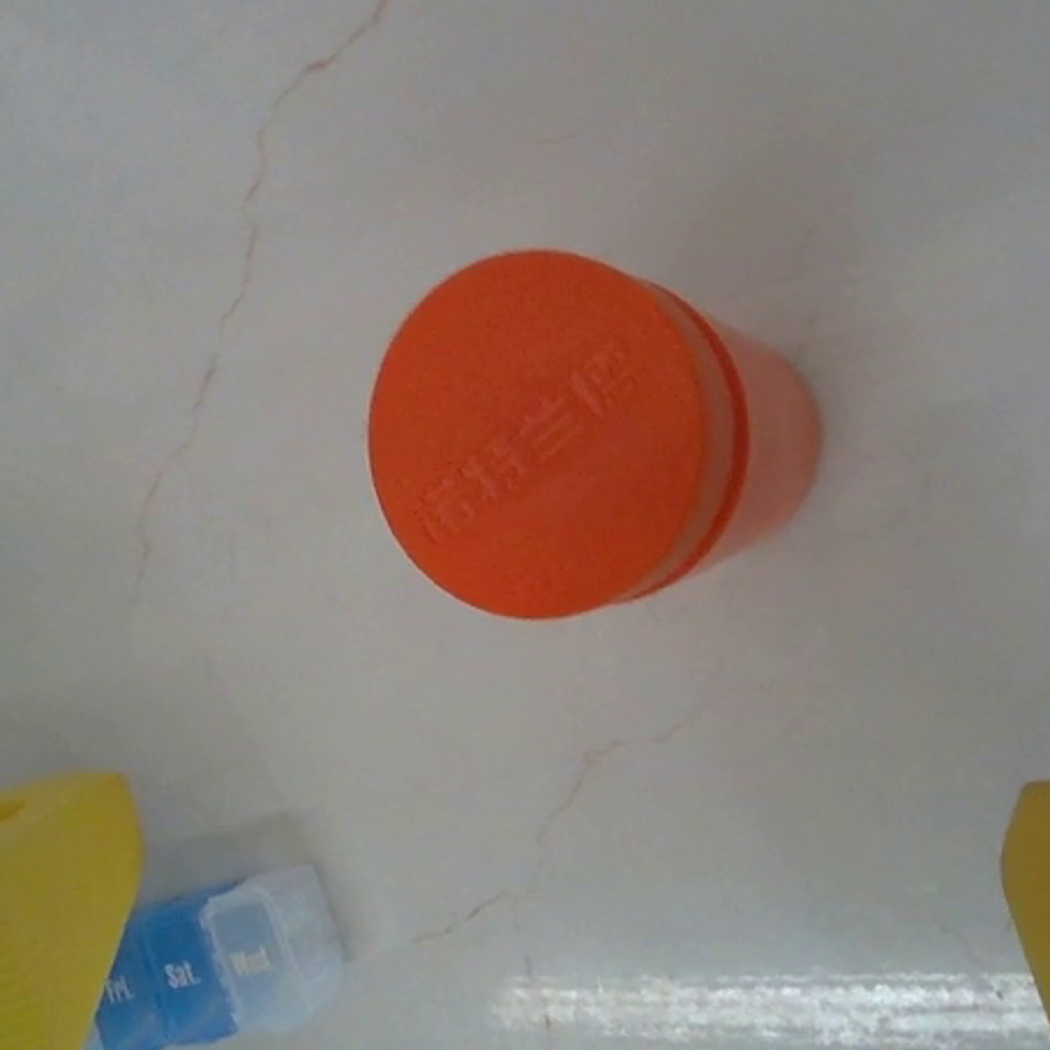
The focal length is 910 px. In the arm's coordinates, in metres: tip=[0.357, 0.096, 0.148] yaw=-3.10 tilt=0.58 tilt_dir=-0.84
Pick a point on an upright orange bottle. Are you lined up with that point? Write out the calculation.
Upright orange bottle: at (552, 439)
Going straight down, the gripper lands at: (782, 623)
Error right in the image: about -0.014 m
Error up in the image: about 0.041 m
Image right, in the arm's axes = (cos(yaw), sin(yaw)) = (cos(-3.10), sin(-3.10)) = (-0.999, -0.042)
Image up, in the arm's axes = (-sin(yaw), cos(yaw)) = (0.042, -0.999)
Move = error right * image right + error up * image up = -0.014 * (-0.999, -0.042) + 0.041 * (0.042, -0.999) = (0.016, -0.040) m
Target = tip + move = (0.357, 0.096) + (0.016, -0.040) = (0.373, 0.056) m
Distance to move = sqrt(0.016^2 + (-0.040)^2) = 0.043 m
Lined up (within 0.02 m)? 0.043 >= 0.02, so no
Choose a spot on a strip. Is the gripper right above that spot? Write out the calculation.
Strip: at (218, 958)
Going straight down, the gripper lands at: (782, 623)
Error right in the image: about -0.159 m
Error up in the image: about -0.108 m
Image right, in the arm's axes = (cos(yaw), sin(yaw)) = (cos(-3.10), sin(-3.10)) = (-0.999, -0.042)
Image up, in the arm's axes = (-sin(yaw), cos(yaw)) = (0.042, -0.999)
Move = error right * image right + error up * image up = -0.159 * (-0.999, -0.042) + (-0.108) * (0.042, -0.999) = (0.154, 0.115) m
Target = tip + move = (0.357, 0.096) + (0.154, 0.115) = (0.511, 0.211) m
Distance to move = sqrt(0.154^2 + 0.115^2) = 0.192 m
Lined up (within 0.02 m)? 0.192 >= 0.02, so no
